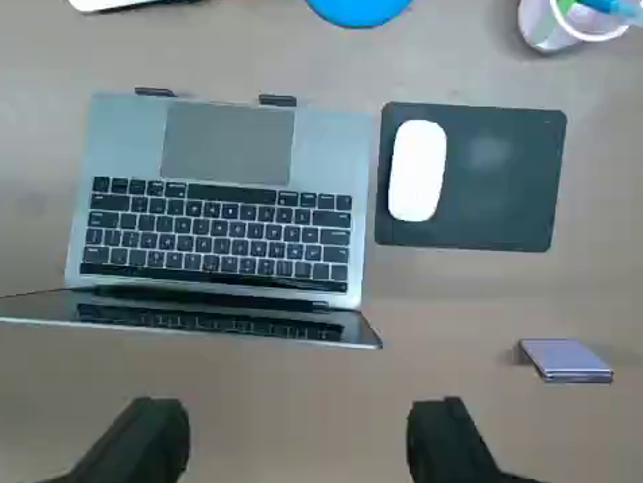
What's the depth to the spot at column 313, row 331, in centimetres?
38.5 centimetres
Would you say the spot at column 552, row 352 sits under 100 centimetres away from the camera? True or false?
true
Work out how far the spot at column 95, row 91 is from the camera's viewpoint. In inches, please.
23.4 inches
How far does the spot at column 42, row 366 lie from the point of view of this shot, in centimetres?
66.2 centimetres
